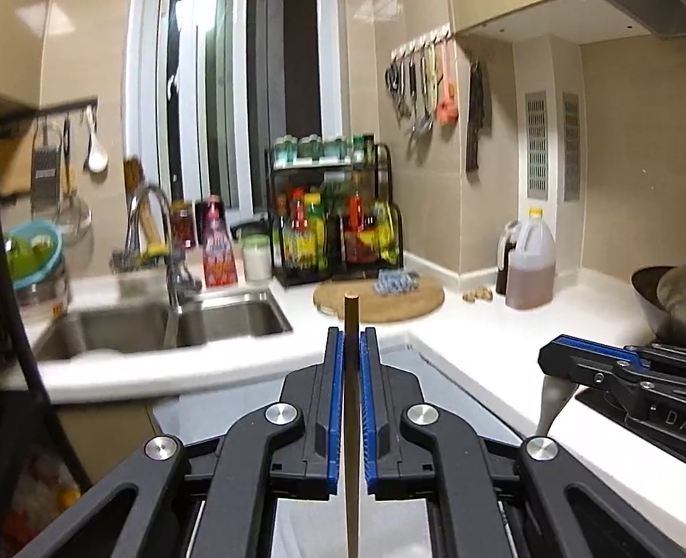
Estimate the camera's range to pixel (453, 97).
Approximately 0.88 metres.
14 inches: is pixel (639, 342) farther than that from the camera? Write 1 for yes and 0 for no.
1
